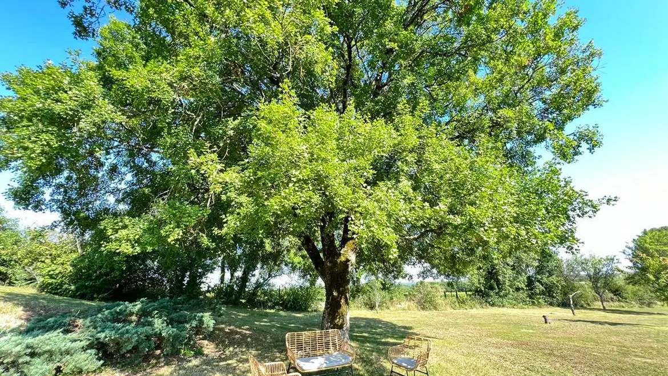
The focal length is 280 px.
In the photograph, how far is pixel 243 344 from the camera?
8969mm

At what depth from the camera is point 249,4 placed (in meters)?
7.67

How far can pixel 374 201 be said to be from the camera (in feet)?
19.2

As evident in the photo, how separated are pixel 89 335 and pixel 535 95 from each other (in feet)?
47.3

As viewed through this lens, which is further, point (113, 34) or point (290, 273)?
point (290, 273)

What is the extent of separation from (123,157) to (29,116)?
242 cm

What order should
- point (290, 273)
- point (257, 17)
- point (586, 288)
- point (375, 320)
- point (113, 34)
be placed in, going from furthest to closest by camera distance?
1. point (586, 288)
2. point (290, 273)
3. point (375, 320)
4. point (113, 34)
5. point (257, 17)

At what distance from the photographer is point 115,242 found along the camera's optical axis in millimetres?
6594

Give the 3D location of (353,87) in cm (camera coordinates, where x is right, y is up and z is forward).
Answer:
(66, 348, 988)

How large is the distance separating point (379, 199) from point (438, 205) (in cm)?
172

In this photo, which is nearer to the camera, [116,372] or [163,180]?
[116,372]

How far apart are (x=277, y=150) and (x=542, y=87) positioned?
30.8 ft

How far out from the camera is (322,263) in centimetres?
955

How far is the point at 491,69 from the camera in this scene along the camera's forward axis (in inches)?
387

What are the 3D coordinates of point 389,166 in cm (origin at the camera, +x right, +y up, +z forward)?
(164, 66, 847)

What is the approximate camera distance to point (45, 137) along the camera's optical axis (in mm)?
6184

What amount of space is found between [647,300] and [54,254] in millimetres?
60588

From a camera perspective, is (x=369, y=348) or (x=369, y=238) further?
(x=369, y=348)

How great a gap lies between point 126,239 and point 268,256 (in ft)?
40.3

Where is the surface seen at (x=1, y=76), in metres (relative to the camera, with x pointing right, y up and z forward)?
(-9.32, 3.12, 7.97)

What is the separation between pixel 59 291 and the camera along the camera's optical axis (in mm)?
15414

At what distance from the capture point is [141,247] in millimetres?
6617

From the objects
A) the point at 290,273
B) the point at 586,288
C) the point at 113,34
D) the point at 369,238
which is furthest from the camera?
the point at 586,288
